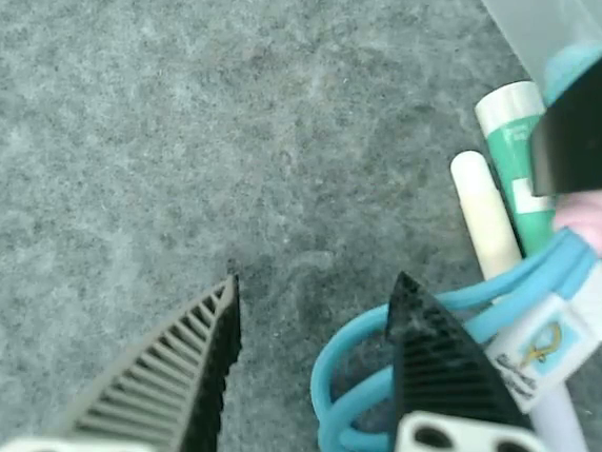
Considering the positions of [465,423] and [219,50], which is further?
[219,50]

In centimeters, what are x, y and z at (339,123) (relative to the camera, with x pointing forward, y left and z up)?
(15.7, -1.3, 3.4)

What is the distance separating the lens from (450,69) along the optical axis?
165 millimetres

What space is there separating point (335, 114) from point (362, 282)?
56mm

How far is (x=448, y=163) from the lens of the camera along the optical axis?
0.509 ft

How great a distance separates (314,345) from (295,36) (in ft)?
0.338

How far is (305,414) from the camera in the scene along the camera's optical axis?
5.54 inches

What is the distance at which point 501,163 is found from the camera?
0.148 meters

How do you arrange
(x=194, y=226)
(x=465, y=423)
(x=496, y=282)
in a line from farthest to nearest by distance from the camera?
(x=194, y=226) → (x=496, y=282) → (x=465, y=423)

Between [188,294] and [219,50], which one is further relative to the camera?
[219,50]

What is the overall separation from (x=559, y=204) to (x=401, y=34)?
3.05 inches

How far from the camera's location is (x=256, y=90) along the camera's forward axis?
6.21 inches

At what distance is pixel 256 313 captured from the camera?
14.9 cm

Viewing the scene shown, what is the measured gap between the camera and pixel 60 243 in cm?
14.4

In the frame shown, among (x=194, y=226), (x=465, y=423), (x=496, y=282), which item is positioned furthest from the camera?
(x=194, y=226)

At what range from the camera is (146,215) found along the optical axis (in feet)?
0.478

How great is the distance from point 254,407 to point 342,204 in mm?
67

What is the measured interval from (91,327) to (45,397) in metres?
0.022

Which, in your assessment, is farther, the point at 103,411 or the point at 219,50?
the point at 219,50

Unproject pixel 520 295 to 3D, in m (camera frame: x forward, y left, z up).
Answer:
(0.117, -0.054, -0.017)

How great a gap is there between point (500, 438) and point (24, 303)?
0.130m

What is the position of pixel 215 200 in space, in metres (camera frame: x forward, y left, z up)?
(0.148, 0.027, 0.008)

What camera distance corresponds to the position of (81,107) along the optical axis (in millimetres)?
155
